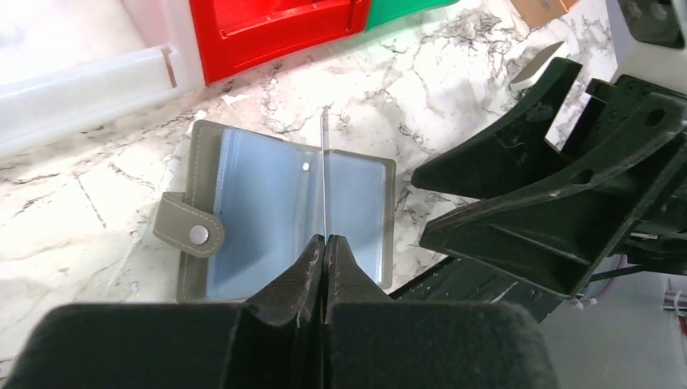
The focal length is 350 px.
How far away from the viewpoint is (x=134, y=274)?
193 millimetres

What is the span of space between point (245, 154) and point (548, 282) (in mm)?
179

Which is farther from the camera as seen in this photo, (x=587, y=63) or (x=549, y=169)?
(x=587, y=63)

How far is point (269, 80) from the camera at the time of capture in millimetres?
239

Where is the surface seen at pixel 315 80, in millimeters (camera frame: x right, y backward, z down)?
(-23, -258, -87)

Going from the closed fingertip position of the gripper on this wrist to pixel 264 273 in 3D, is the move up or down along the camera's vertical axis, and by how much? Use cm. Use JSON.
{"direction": "down", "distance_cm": 2.7}

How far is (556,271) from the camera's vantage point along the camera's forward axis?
18.1cm

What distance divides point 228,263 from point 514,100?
0.356 m

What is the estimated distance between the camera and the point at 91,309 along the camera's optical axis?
1.30 inches

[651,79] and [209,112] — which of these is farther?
[209,112]

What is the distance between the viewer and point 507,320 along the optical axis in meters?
0.033

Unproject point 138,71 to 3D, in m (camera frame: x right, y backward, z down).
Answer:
(-0.096, -0.161, -0.059)

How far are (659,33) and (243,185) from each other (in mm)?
226

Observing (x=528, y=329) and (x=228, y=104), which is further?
(x=228, y=104)

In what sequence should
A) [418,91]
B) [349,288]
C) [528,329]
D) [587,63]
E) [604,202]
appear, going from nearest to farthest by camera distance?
[528,329], [349,288], [604,202], [418,91], [587,63]

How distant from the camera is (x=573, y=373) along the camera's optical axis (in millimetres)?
437

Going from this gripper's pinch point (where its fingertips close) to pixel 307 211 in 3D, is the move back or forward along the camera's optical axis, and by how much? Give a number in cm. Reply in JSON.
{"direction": "forward", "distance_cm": 9.3}

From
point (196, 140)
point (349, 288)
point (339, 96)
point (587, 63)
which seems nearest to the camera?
point (349, 288)

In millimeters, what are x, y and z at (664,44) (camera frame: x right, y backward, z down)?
(153, -167, -74)

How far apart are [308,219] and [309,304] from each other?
0.546 ft

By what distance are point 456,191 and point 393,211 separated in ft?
0.193

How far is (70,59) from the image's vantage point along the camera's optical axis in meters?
0.179

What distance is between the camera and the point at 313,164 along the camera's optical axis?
0.248 metres

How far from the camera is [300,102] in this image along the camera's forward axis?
25.1cm

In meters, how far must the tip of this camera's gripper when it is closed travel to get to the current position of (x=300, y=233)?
0.092

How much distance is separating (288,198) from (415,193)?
125 millimetres

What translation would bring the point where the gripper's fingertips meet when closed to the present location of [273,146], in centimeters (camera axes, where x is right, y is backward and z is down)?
(-3.9, -7.3, -5.2)
